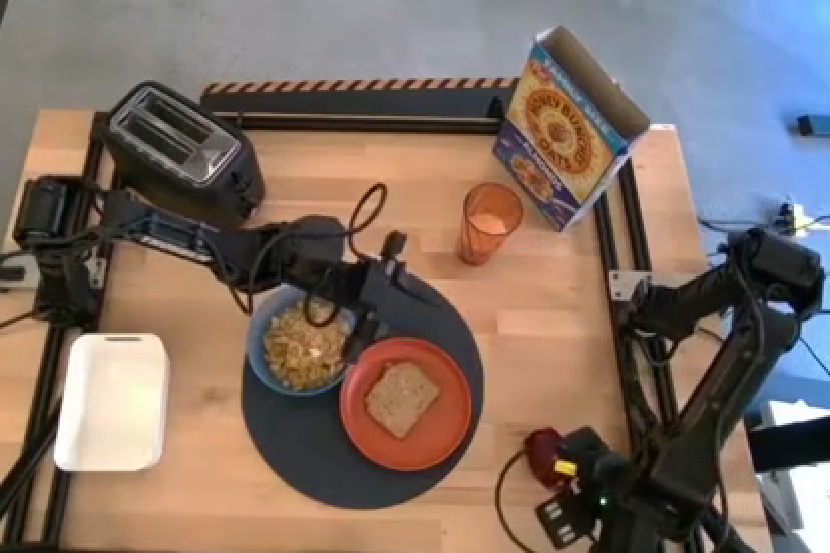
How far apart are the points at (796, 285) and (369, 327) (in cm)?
47.1
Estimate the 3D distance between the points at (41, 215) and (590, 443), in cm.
72.2
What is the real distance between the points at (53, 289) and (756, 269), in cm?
87.0
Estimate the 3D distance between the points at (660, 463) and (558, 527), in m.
0.189
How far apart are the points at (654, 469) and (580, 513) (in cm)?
18.1
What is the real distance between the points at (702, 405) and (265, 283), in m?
0.499
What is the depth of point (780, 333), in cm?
62.1
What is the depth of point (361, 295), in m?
0.763
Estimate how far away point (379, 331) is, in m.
0.816
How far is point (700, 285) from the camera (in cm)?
80.0
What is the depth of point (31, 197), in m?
0.699
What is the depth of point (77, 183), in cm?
72.0
